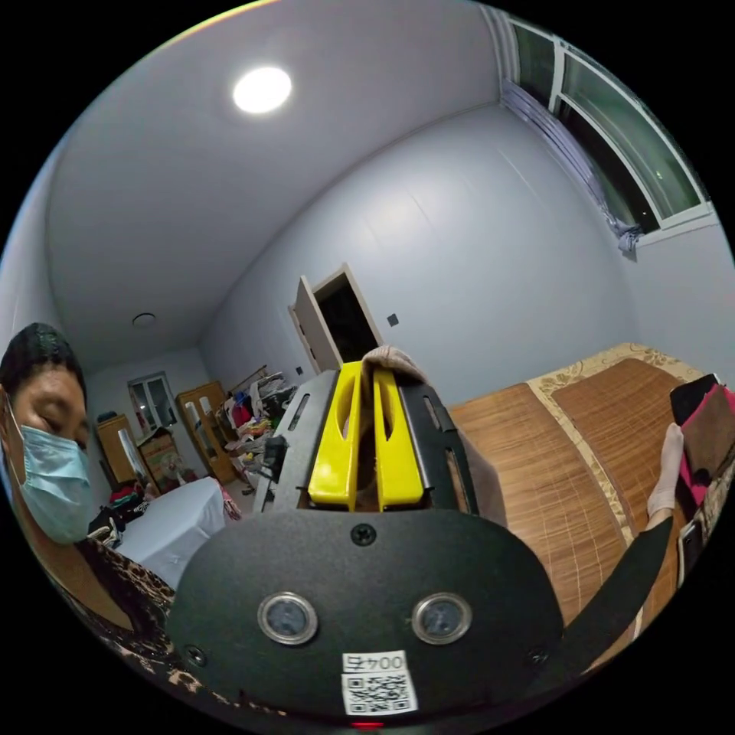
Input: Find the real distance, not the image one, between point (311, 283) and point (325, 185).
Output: 1.35 metres
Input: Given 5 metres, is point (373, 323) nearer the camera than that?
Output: yes
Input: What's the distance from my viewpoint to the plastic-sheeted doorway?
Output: No plastic-sheeted doorway in view, so I can't say.
